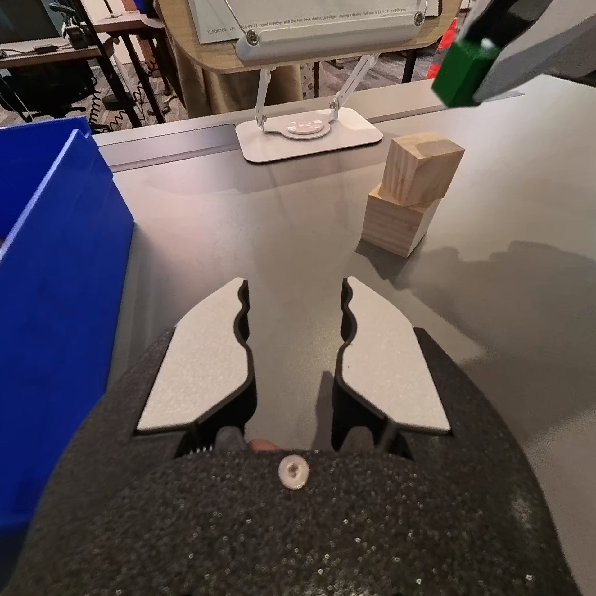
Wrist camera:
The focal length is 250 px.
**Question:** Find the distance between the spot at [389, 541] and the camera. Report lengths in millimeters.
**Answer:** I'd estimate 41 mm.

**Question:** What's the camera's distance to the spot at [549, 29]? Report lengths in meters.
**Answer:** Roughly 0.123 m from the viewpoint.

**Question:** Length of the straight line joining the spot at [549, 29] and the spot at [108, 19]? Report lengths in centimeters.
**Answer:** It comes to 254.7 cm.

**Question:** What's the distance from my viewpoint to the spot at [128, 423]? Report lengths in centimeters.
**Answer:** The spot at [128, 423] sits about 6.1 cm away.

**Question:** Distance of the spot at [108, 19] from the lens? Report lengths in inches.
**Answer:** Its depth is about 62.0 in.

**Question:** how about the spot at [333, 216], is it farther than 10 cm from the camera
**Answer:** Yes

